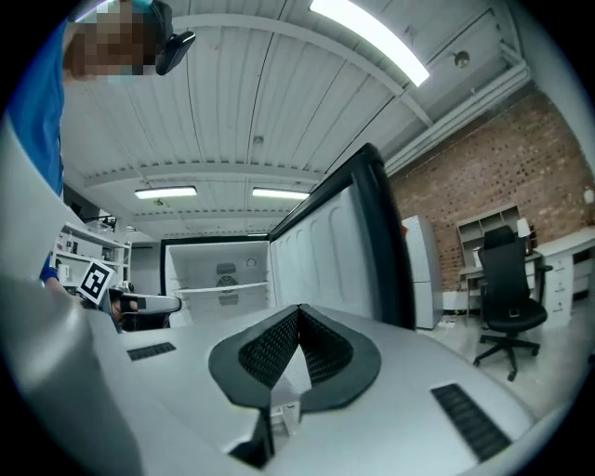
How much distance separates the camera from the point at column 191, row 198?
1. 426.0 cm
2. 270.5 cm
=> 2
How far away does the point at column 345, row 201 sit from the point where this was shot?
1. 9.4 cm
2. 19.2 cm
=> 2
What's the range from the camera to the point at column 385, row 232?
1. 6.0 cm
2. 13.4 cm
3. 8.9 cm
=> 2
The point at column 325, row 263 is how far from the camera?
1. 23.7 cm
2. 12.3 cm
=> 1
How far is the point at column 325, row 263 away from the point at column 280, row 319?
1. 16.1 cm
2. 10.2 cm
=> 1
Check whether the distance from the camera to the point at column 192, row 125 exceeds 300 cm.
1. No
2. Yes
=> 1
